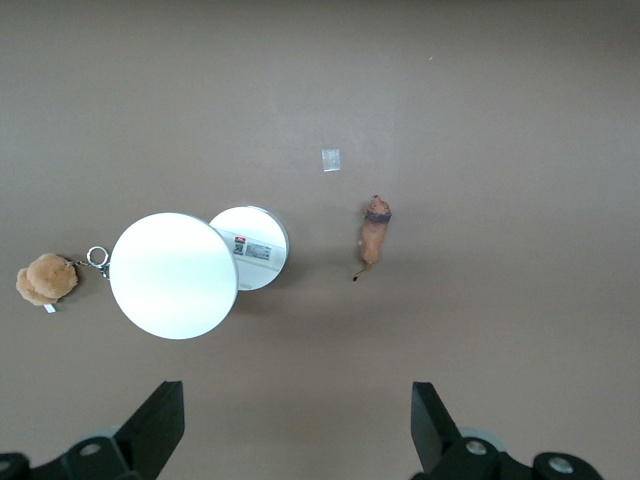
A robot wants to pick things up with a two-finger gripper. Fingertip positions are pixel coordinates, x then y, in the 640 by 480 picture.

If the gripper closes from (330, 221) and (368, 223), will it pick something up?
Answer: No

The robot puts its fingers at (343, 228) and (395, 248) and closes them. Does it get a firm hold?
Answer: Yes

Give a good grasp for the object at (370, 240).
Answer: [[355, 228], [392, 233]]

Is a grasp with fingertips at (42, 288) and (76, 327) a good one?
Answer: No

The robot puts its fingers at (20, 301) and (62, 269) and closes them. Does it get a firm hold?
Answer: No

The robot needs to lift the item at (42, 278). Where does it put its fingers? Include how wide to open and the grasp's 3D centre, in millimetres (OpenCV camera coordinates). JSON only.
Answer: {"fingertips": [[35, 254], [71, 301]], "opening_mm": 84, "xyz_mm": [-393, 50, 559]}

